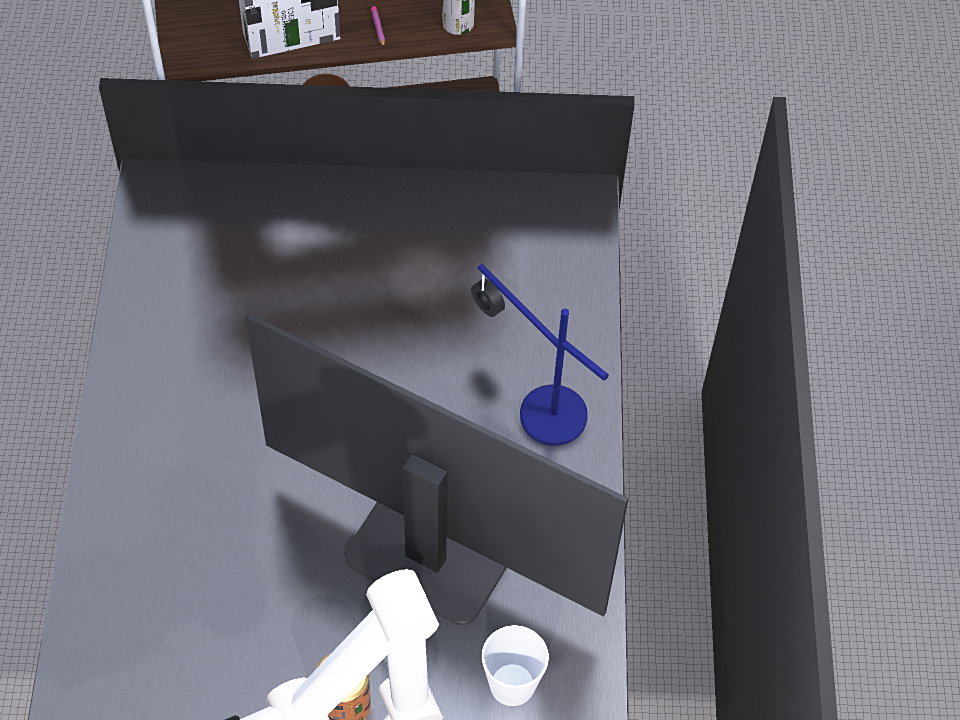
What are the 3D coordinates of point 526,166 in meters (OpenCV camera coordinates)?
(0.078, -0.325, 3.021)

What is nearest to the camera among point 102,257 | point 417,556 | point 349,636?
point 349,636

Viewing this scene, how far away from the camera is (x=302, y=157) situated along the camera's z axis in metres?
3.016

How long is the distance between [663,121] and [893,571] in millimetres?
1173

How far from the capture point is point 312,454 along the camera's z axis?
102.02 inches

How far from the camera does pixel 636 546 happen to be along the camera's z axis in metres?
3.476

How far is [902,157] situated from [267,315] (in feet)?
5.743

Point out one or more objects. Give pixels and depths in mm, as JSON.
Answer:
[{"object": "cup", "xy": [514, 663], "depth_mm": 2555}, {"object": "monitor", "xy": [436, 482], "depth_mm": 2398}]

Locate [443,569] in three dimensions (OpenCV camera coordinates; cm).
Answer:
(-5.3, 30.6, 262.7)

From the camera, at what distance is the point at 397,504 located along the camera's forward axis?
2.576m

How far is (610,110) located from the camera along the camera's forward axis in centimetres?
289.3

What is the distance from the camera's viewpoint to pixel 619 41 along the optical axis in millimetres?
4165

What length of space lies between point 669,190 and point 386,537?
60.46 inches

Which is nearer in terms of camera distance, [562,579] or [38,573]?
[562,579]

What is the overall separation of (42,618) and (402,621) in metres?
1.495

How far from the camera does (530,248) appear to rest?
2.949 m

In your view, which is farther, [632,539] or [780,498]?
[632,539]

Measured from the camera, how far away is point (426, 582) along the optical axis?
8.582 ft
